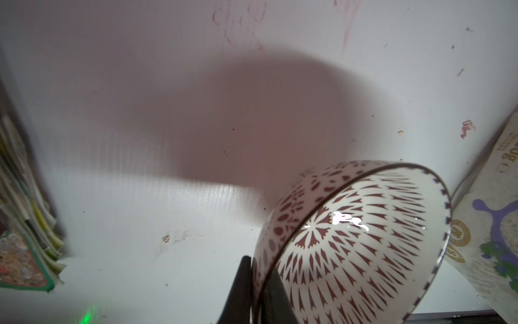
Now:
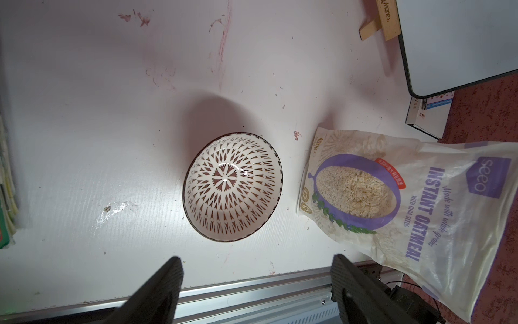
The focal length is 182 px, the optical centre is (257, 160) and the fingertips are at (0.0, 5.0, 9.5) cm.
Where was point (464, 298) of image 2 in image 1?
out of view
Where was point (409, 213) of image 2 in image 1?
out of view
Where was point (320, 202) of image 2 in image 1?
[503, 263]
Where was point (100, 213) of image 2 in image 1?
[158, 243]
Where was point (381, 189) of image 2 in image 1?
out of view
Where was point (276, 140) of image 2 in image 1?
[423, 138]
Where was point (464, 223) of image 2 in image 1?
out of view
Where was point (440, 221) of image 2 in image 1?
out of view
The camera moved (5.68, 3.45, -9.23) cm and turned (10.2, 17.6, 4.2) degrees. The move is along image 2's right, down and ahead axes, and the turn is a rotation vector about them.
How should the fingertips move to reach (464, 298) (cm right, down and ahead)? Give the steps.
In image 1: out of view, so can't triangulate
Estimated depth: about 16.2 cm
Right of the camera: about 18.6 cm
Down from the camera: about 11.5 cm
From the fingertips = (right, down, depth) - fingertips = (18.6, 11.5, 16.2) - (0.0, 5.0, 9.5) = (18.6, 6.5, 6.7) cm
Would the fingertips close on that exact spot? no
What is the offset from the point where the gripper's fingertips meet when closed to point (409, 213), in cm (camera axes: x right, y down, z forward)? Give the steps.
In image 1: out of view, so can't triangulate
Estimated depth: about 19.3 cm
Right of the camera: about 16.2 cm
Down from the camera: about 5.2 cm
From the fingertips = (right, down, depth) - fingertips = (16.2, 5.2, 19.3) - (0.0, 5.0, 9.5) = (16.2, 0.2, 9.8) cm
Would the fingertips close on that exact spot? no
